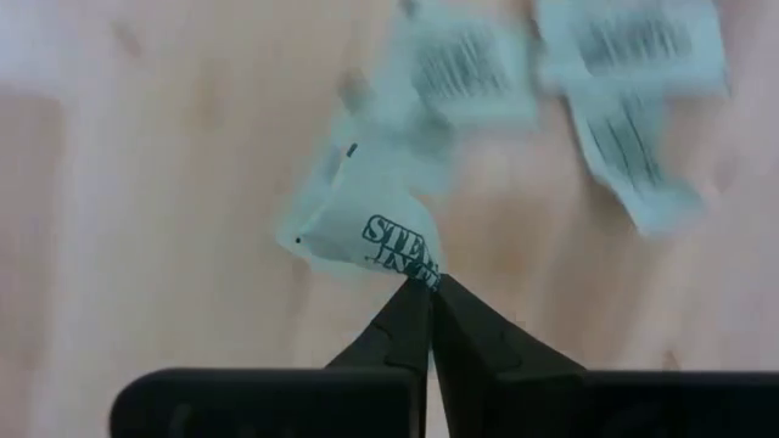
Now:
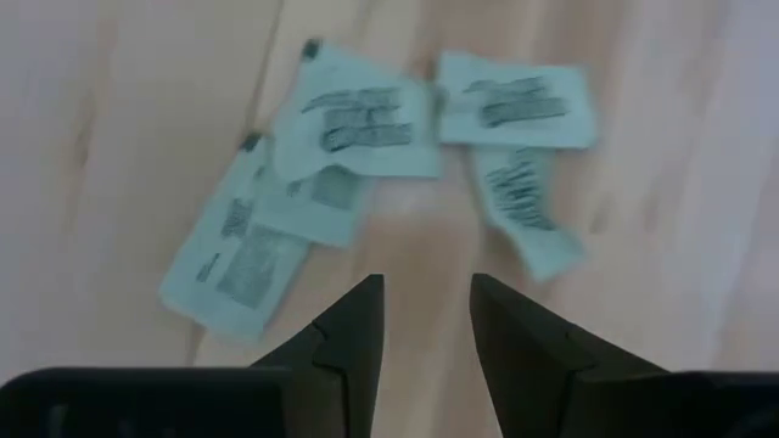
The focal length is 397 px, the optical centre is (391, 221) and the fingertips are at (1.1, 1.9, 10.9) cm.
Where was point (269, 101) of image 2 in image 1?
[366, 60]
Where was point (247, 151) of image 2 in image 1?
[348, 107]
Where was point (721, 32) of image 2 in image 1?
out of view
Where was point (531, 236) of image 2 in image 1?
[639, 190]
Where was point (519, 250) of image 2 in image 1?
[624, 203]
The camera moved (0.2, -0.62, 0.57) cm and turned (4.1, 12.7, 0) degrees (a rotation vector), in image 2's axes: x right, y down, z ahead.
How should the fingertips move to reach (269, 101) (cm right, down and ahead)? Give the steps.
Match in image 1: (366, 60)
Lens distortion: small
Without the rotation = (366, 60) rotated by (-4.1, -12.7, 0) degrees = (277, 87)
Parallax in y = 87 - 101 = -14 px
Pixels from centre = 87 - 221 = -134 px
Depth = (focal length * move down - pixels from centre * move ahead) / parallax = (397 * (-0.62) - (-134) * 0.57) / (-14) = (-246.14 - (-76.38)) / (-14) = -169.76 / (-14) = 12.1 cm
Right of the camera = (x - centre x) * depth / focal length = (269 - 391) * 12.1 / 397 = -3.7 cm
Down from the camera = (y - centre y) * depth / focal length = (101 - 221) * 12.1 / 397 = -3.7 cm
From the fingertips = (right, down, depth) - fingertips = (-3.7, -3.7, 12.1) - (1.1, 1.9, 10.9) = (-4.8, -5.6, 1.2) cm
Would the fingertips close on that exact spot? no
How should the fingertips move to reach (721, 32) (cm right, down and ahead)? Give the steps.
Match in image 1: out of view, so can't triangulate
Depth: about 16.8 cm
Right of the camera: about 14.2 cm
Down from the camera: about -8.1 cm
From the fingertips = (right, down, depth) - fingertips = (14.2, -8.1, 16.8) - (1.1, 1.9, 10.9) = (13.1, -10.0, 5.9) cm
Would the fingertips close on that exact spot? no
